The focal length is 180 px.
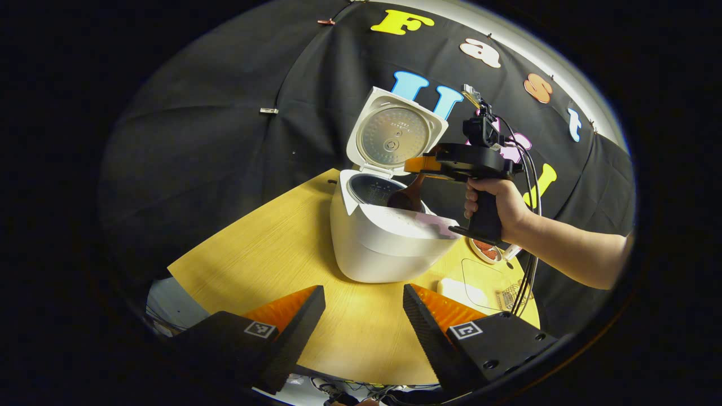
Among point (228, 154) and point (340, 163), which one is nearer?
point (228, 154)

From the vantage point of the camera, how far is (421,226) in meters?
0.277

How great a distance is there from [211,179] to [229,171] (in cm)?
10.3

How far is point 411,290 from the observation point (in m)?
0.131

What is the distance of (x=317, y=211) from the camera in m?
0.529

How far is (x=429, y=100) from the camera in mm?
650

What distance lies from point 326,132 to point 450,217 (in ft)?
2.632

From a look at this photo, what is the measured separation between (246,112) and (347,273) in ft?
2.687

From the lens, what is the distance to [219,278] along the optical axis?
225 millimetres

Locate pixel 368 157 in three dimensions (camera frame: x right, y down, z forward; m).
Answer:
(0.017, -0.154, 0.484)

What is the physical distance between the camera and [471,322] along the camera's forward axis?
0.067 meters

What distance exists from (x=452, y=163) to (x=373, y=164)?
324mm

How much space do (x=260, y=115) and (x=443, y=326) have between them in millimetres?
966

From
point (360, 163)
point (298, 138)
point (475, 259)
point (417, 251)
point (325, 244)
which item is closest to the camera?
point (417, 251)

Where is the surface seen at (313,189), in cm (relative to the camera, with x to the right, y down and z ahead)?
(-17.5, -6.6, 63.1)

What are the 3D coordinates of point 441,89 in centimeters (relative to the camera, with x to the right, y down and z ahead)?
(36.7, -61.1, 60.3)

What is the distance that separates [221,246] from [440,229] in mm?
437

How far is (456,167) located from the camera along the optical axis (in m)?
0.213

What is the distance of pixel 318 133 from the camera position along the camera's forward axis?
2.653 feet

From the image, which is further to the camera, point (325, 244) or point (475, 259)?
point (475, 259)

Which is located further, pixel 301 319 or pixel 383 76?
pixel 383 76

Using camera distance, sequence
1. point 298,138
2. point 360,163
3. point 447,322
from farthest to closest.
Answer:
point 298,138 → point 360,163 → point 447,322

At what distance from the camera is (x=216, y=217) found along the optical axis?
2.307 feet
